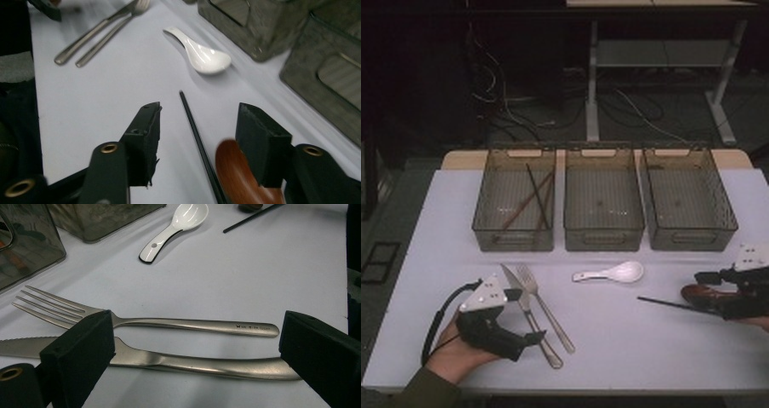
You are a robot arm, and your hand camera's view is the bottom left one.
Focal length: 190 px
**What is the distance between the camera and the fork seen at (170,324)?**
Approx. 146 millimeters

**Along the camera's depth axis, how much farther is the spot at pixel (240,221) than the knife seen at (179,361)?**
Approx. 152 millimeters

**How much farther from the viewer is the spot at pixel (183,236) than the spot at pixel (247,318)?**
Approx. 72 millimeters

**Would you say the spot at pixel (75,285) lies more than 120 millimeters from where the camera is?**
Yes

**How far away does the spot at pixel (90,222) sit from the point where this was shot?**
Approx. 188 millimeters

**So is the spot at pixel (150,333) further from the camera than 60 millimeters, would you say?**
Yes

